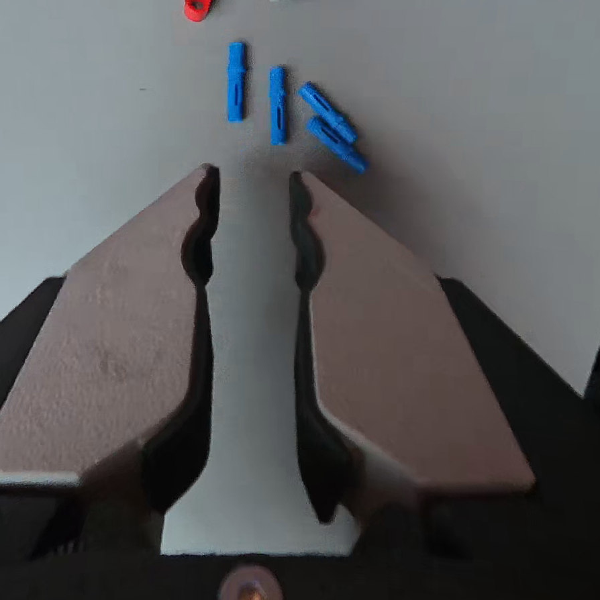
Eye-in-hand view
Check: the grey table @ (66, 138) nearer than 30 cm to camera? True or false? True.
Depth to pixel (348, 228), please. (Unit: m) Estimated at 0.107 m.
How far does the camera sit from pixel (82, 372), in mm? Maybe 77 mm.
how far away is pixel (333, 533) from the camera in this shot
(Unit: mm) About 192 mm from the camera.
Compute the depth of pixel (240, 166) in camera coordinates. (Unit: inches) Depth: 6.5 in.
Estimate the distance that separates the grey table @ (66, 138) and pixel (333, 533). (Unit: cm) roughly 15.2 cm
